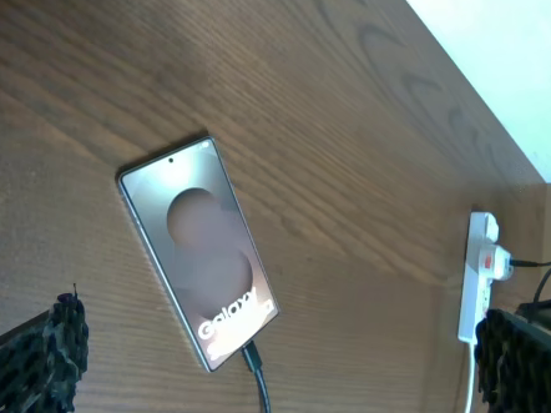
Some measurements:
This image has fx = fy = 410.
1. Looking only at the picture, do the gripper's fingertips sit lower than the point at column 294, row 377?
No.
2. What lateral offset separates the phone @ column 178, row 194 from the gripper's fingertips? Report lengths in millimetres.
78 millimetres to the left.
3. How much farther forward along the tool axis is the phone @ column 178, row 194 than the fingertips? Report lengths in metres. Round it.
Approx. 0.18 metres.
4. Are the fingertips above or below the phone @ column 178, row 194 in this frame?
Below.
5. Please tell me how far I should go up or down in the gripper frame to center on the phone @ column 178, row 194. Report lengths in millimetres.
56 millimetres down.
